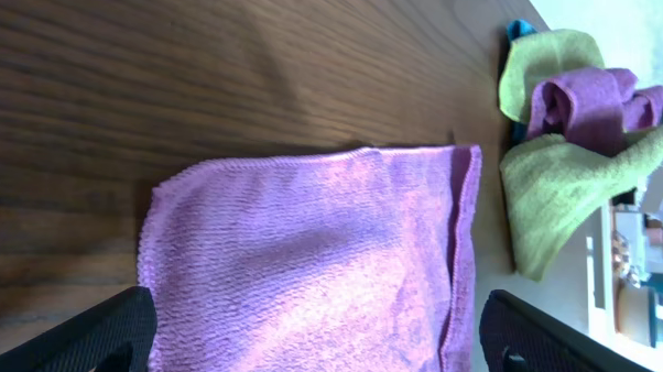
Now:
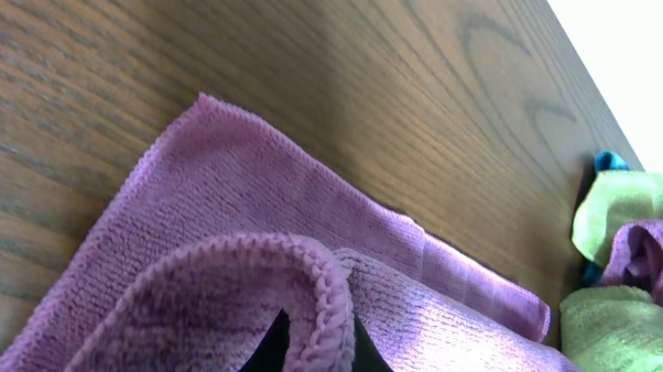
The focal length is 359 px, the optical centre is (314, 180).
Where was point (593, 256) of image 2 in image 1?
[518, 118]
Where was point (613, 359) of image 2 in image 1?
[544, 195]
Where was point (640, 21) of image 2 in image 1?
out of view
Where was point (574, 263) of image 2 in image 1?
[504, 128]
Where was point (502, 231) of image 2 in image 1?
[446, 121]
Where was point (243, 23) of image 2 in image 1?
[176, 1]
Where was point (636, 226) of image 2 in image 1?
[547, 82]
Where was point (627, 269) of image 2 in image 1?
[545, 120]
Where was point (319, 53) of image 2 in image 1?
[254, 8]
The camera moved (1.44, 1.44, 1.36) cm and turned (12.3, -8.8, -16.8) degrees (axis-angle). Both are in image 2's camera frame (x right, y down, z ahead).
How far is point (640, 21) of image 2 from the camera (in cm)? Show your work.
In image 1: out of view, so can't triangulate
Estimated depth ≈ 32.4 cm
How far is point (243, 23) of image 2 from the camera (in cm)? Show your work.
In image 1: (176, 1)
Lens distortion: small
With the camera's turn undone = (176, 1) rotated by (-12.3, 8.8, 16.8) degrees = (284, 72)
Shift in y = 72 - 23 = 49 px
Pixels from centre = 72 - 180 = -108 px
Depth = (focal length * move down - pixels from centre * move ahead) / shift = (359 * 1.44 - (-108) * 1.36) / 49 = (516.96 - (-146.88)) / 49 = 663.84 / 49 = 13.5 cm
